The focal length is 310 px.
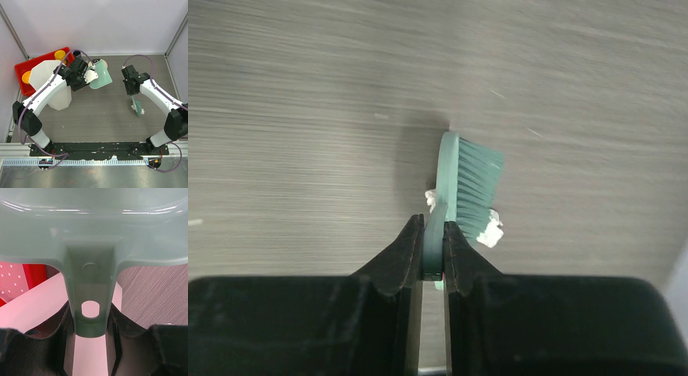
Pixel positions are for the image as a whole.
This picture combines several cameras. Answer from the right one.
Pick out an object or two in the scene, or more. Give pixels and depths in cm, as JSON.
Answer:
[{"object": "brush", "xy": [468, 182], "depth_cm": 26.7}]

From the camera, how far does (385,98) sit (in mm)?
233

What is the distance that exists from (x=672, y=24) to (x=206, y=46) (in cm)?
35.4

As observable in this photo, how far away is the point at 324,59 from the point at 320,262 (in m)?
0.17

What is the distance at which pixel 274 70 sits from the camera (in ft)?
0.69

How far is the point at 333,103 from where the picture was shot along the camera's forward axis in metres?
0.23

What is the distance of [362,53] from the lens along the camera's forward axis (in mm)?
217

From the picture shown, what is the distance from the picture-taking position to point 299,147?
0.23 metres

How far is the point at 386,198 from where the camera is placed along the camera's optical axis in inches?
10.45

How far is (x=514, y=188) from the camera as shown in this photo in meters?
0.29

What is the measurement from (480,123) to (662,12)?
0.17m

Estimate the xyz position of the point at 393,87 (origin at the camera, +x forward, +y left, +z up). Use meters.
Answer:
(0.231, 0.035, 0.076)

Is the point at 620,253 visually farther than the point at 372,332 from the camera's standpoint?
Yes

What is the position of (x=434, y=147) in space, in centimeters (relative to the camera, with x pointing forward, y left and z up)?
(25.5, 0.4, 3.4)

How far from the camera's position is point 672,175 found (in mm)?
317

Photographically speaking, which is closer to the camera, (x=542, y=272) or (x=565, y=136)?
(x=565, y=136)

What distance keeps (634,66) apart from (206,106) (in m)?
0.34

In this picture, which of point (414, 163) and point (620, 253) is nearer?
point (414, 163)
